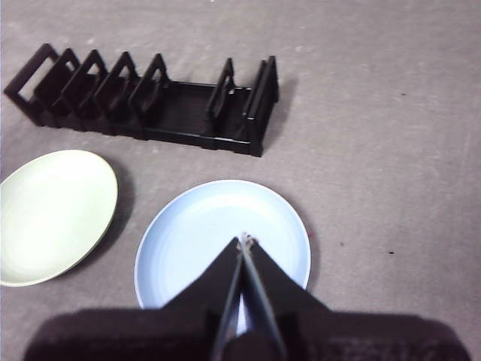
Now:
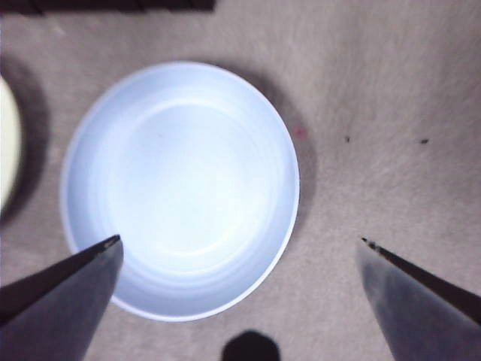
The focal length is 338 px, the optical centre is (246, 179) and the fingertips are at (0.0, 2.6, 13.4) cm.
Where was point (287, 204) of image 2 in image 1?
[300, 278]
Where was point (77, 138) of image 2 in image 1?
[156, 218]
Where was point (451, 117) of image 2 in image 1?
[407, 240]
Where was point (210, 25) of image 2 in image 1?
[258, 164]
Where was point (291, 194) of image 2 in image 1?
[304, 270]
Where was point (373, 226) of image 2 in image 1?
[358, 305]
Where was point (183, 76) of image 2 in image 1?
[239, 187]
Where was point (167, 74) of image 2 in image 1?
[228, 185]
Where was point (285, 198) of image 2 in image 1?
[299, 273]
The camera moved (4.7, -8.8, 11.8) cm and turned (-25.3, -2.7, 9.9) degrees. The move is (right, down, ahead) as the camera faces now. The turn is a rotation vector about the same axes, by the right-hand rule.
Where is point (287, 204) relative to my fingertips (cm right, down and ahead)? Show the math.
In image 1: (300, 278)
Lens distortion: small
Corrected for the turn = (300, 278) rotated by (25.3, 2.7, -9.9) degrees = (318, 114)
Disparity in y = 114 − 204 = -90 px
Pixels from centre = 114 − 179 = -65 px
Depth = (focal length × move down − pixels from centre × move ahead) / disparity = (338 × (-8.8) − (-65) × 11.8) / (-90) = (-2974.4 − (-767)) / (-90) = -2207.4 / (-90) = 24.5 cm
Right of the camera = (x − centre x) × depth / focal length = (287 − 246) × 24.5 / 338 = 3.0 cm
Down from the camera = (y − centre y) × depth / focal length = (204 − 179) × 24.5 / 338 = 1.8 cm
From the fingertips = (right, down, depth) − fingertips = (3.0, 1.8, 24.5) − (0.0, 2.6, 13.4) = (3.0, -0.8, 11.1) cm
Between the fingers? no
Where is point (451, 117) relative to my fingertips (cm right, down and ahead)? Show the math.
In image 1: (407, 240)
Lens distortion: small
Corrected for the turn = (407, 240) rotated by (25.3, 2.7, -9.9) degrees = (429, 56)
Disparity in y = 56 − 117 = -61 px
Pixels from centre = 56 − 179 = -123 px
Depth = (focal length × move down − pixels from centre × move ahead) / disparity = (338 × (-8.8) − (-123) × 11.8) / (-61) = (-2974.4 − (-1451.4)) / (-61) = -1523 / (-61) = 25.0 cm
Right of the camera = (x − centre x) × depth / focal length = (451 − 246) × 25.0 / 338 = 15.2 cm
Down from the camera = (y − centre y) × depth / focal length = (117 − 179) × 25.0 / 338 = -4.6 cm
From the fingertips = (right, down, depth) − fingertips = (15.2, -4.6, 25.0) − (0.0, 2.6, 13.4) = (15.2, -7.2, 11.6) cm
Between the fingers? no
